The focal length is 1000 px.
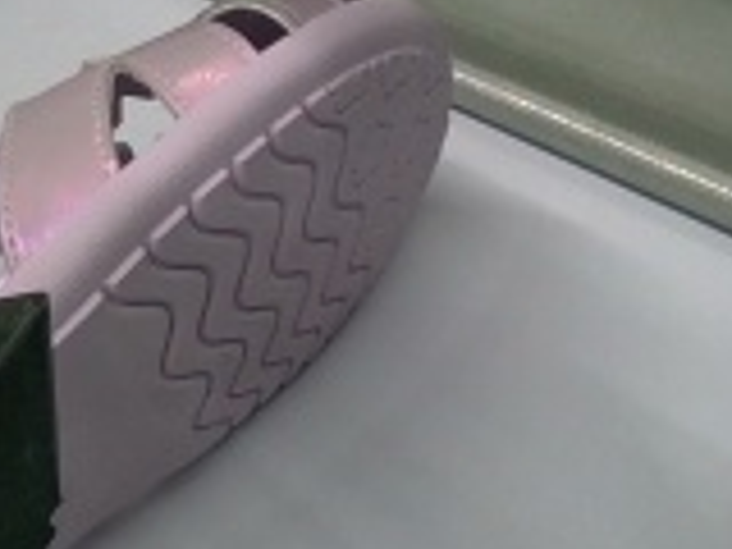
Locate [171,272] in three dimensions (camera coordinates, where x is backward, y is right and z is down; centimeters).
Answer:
(-13.3, -2.6, 0.0)

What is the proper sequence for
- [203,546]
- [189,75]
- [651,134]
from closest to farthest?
[189,75], [203,546], [651,134]

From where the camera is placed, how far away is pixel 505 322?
0.621 feet

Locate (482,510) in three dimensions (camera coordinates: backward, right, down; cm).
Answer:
(-16.5, 1.9, 3.9)

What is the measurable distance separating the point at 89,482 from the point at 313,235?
5.1cm

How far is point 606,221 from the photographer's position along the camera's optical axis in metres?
0.203

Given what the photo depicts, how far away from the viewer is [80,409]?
0.442ft

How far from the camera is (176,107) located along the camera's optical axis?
13.5cm

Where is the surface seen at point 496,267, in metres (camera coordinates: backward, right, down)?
(-0.198, 0.026, -0.001)

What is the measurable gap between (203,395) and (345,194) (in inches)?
1.53

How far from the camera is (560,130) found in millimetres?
214

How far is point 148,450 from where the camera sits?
6.05 inches

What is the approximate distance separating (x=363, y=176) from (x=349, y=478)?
5.2 cm

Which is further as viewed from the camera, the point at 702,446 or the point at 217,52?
the point at 702,446

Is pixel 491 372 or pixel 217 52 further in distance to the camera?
pixel 491 372

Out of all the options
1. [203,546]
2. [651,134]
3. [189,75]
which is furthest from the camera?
[651,134]

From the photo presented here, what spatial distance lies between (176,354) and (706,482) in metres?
0.088

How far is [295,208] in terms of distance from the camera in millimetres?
147

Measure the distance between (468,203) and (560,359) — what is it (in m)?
0.043

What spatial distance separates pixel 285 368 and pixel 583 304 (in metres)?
0.058

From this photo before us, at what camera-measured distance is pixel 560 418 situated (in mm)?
174

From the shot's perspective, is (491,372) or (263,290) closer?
(263,290)

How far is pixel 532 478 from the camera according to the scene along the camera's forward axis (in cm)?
16.7
